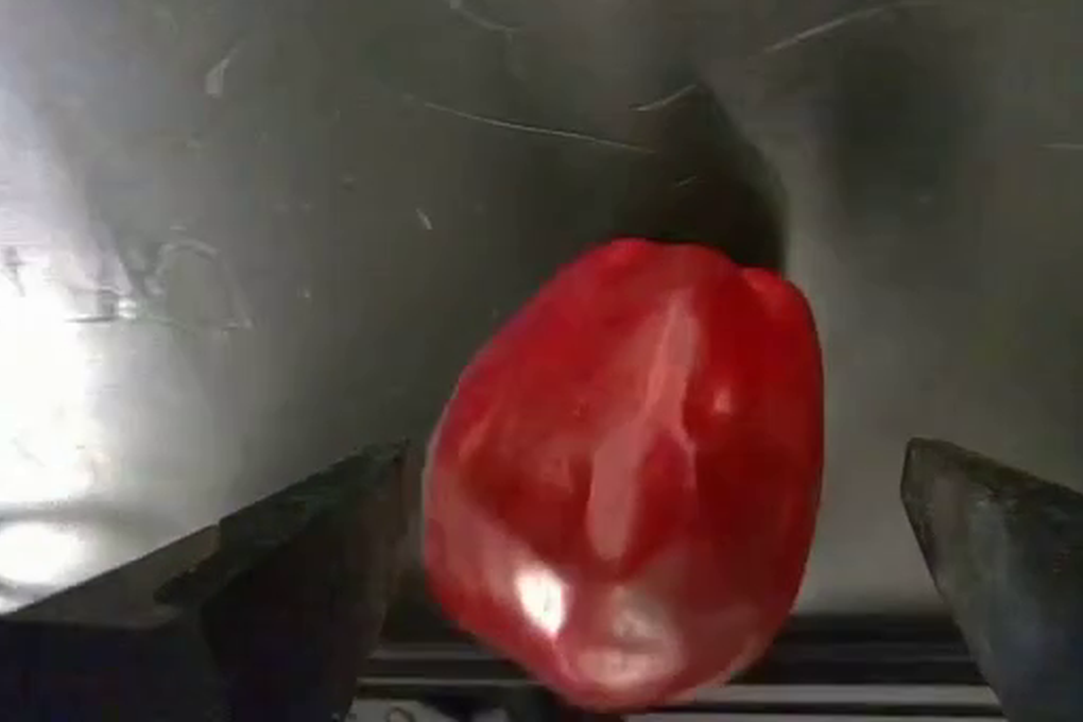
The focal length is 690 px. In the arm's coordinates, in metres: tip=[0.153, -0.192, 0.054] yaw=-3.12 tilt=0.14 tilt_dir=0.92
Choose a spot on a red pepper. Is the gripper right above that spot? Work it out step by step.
Red pepper: pixel (627, 497)
Going straight down, the gripper lands at: (664, 466)
Offset right in the picture ≈ -0.006 m
Offset up in the picture ≈ 0.000 m
Picture right, in the arm's axes = (cos(yaw), sin(yaw)) = (cos(-3.12), sin(-3.12)) = (-1.000, -0.022)
Picture up, in the arm's axes = (-sin(yaw), cos(yaw)) = (0.022, -1.000)
Move = offset right · picture right + offset up · picture up = -0.006 · (-1.000, -0.022) + 0.000 · (0.022, -1.000) = (0.006, 0.000) m
Target = tip + move = (0.153, -0.192) + (0.006, 0.000) = (0.159, -0.192) m
Length of the move = √(0.006² + 0.000²) = 0.006 m
Lined up (within 0.02 m)? 0.006 < 0.02, so yes
